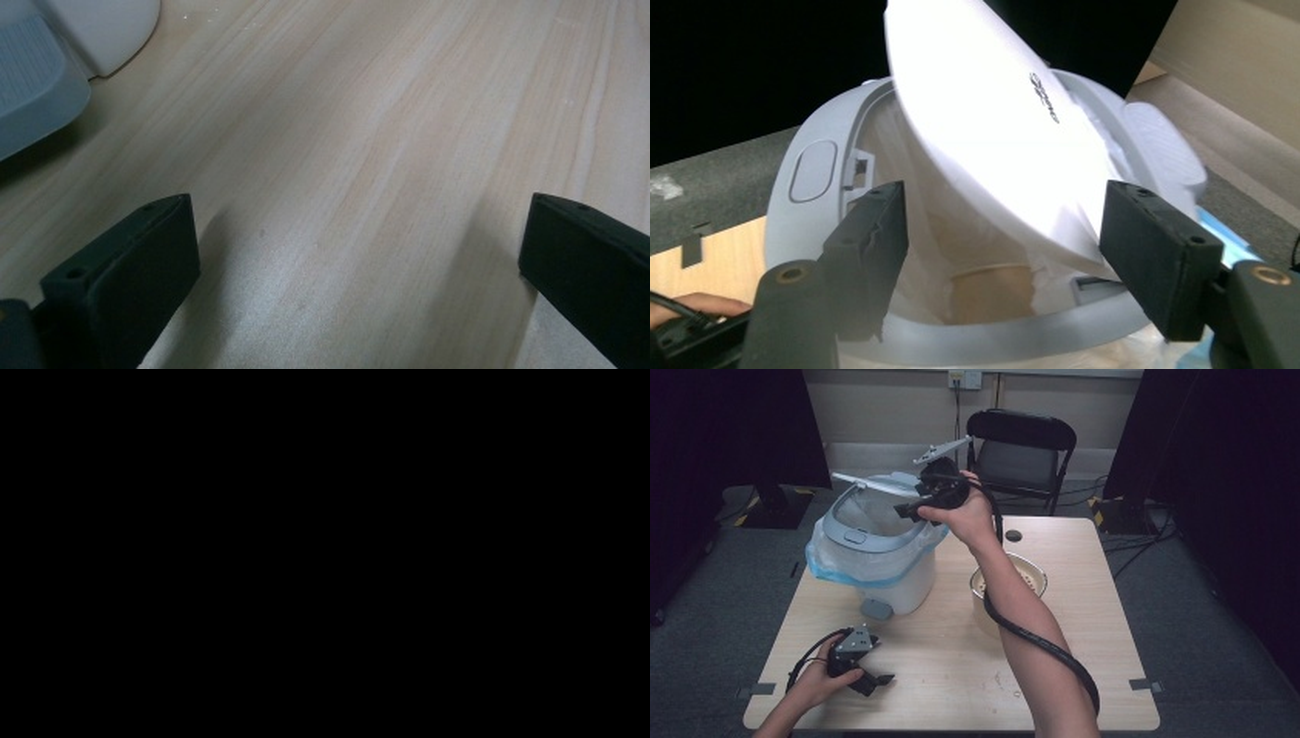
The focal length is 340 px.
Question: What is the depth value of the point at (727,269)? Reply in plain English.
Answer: The point at (727,269) has a depth from the camera of 39.7 centimetres.

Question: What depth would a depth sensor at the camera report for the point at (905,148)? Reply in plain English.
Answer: Looking through the camera, the point at (905,148) is about 24.8 centimetres away.

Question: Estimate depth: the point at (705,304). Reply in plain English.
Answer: Looking through the camera, the point at (705,304) is about 27.4 centimetres away.

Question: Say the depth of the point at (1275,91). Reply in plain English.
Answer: The distance between the lens and the point at (1275,91) is 121.2 centimetres.

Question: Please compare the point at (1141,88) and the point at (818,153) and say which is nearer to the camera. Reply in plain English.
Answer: In the comparison between the point at (1141,88) and the point at (818,153), the closer to the camera is the point at (818,153).

